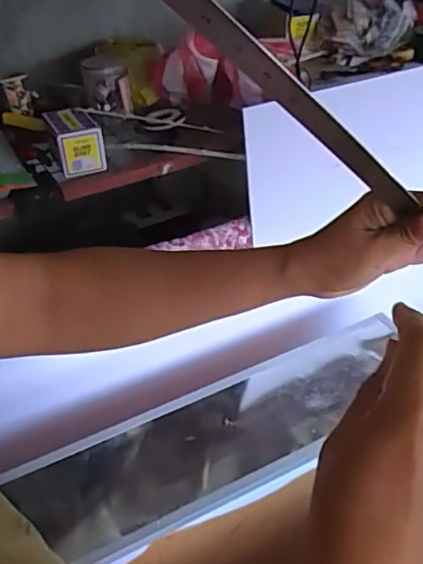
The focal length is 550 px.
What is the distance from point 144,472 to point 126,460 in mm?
106

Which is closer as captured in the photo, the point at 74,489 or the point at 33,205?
the point at 33,205

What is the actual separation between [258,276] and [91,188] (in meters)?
0.608

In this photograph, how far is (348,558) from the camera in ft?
0.750

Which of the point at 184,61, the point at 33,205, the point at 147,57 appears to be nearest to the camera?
the point at 33,205

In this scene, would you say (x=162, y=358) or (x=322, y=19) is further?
(x=322, y=19)

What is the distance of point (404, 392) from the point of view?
0.243 metres

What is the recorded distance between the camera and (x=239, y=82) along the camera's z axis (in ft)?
3.709

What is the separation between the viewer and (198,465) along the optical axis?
1730 millimetres

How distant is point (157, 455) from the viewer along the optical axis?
177.0cm

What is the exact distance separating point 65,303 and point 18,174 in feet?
2.030

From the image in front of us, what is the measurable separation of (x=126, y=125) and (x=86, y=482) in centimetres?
115.4

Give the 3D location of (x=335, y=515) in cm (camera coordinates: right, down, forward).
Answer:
(5.3, 10.1, 23.3)

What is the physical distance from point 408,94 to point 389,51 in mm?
178

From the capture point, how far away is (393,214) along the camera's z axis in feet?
1.430

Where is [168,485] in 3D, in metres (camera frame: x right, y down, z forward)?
(-0.138, 0.647, 1.713)

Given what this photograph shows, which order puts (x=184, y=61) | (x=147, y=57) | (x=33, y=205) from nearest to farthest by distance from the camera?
(x=33, y=205), (x=184, y=61), (x=147, y=57)

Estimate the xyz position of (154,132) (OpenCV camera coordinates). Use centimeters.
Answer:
(-11.7, -30.7, 112.5)

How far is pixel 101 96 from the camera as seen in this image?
1.169m

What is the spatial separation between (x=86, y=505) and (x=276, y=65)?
1.657 m

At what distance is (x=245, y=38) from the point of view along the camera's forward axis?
301 millimetres

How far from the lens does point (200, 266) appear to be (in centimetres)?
47.7
